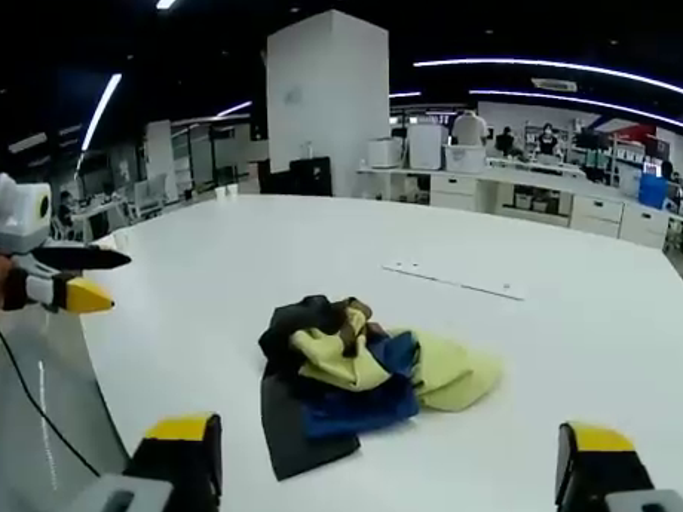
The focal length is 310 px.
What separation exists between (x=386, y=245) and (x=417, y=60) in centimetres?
513.8

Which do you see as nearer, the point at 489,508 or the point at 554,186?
the point at 489,508

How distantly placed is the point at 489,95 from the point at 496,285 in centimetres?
641.2

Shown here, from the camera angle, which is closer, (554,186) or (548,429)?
(548,429)

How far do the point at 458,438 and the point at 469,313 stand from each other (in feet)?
0.810

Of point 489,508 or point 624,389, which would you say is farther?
point 624,389

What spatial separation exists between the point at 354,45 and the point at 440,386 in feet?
11.209

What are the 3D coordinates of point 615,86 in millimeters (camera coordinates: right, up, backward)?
(4803, 3316, -3420)

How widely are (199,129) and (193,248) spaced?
6.237m

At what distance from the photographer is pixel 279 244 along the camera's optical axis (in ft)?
2.894

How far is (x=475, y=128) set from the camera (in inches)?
151.38

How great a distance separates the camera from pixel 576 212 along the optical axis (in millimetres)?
1772

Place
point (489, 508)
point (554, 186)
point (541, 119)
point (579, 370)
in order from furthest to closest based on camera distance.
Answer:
point (541, 119) > point (554, 186) > point (579, 370) > point (489, 508)

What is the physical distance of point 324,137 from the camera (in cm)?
292.3

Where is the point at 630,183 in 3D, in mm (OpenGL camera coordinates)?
(2376, 686, -1736)

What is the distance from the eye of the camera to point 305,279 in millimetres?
642

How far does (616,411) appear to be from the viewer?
22.0 cm

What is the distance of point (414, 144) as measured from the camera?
2464 mm

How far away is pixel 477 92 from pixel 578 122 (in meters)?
2.162

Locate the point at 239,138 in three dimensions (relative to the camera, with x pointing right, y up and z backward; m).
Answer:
(-2.281, 2.569, -6.285)

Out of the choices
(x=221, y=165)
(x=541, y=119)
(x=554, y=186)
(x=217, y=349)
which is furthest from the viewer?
(x=221, y=165)

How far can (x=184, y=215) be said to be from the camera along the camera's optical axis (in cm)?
151.2

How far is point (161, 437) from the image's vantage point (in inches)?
3.05
